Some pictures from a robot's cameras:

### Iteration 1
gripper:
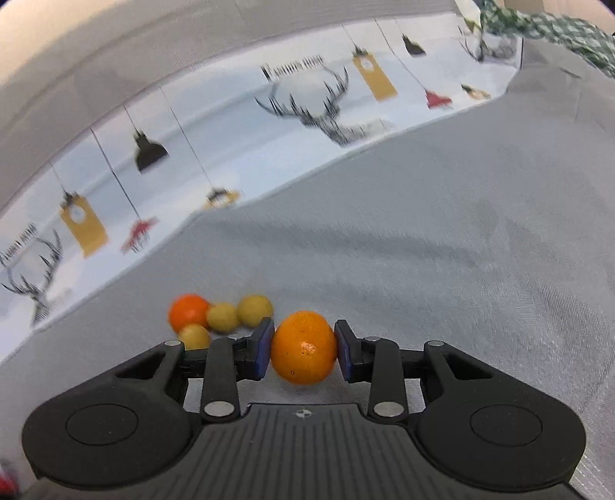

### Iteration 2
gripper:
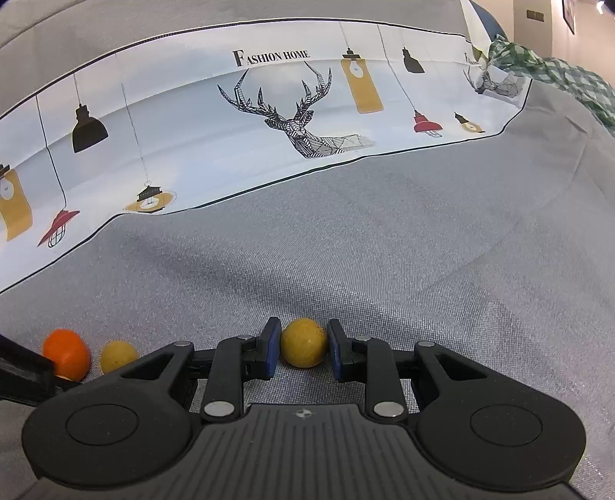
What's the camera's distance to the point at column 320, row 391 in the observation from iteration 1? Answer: Depth: 0.152 m.
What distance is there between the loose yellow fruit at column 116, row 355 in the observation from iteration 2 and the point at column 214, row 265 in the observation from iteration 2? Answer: Estimated: 0.097 m.
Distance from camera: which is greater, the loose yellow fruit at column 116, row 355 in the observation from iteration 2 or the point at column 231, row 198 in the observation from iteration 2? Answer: The more distant is the point at column 231, row 198 in the observation from iteration 2.
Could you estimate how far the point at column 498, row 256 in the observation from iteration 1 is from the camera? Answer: I'd say 0.181 m.
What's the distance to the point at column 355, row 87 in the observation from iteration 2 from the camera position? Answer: Looks like 0.426 m.
